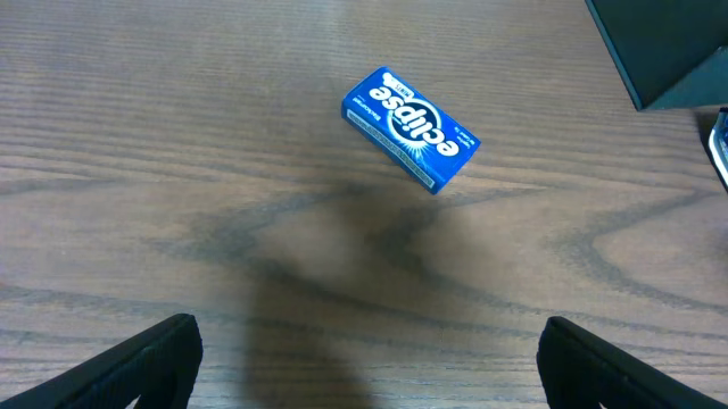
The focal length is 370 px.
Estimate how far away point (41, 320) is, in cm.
18.1
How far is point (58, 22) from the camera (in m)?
0.246
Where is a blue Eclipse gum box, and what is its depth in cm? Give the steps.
Position in the image: (405, 125)
Opposite edges: (359, 84), (459, 170)
Size in pixels = √((459 − 359)² + (170 − 84)²) = 132 px
Actual size ≈ 7.7 cm
Depth = focal length × actual size ÷ size in pixels = 370 × 7.7 ÷ 132 = 21.6 cm
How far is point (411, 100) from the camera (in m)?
0.215
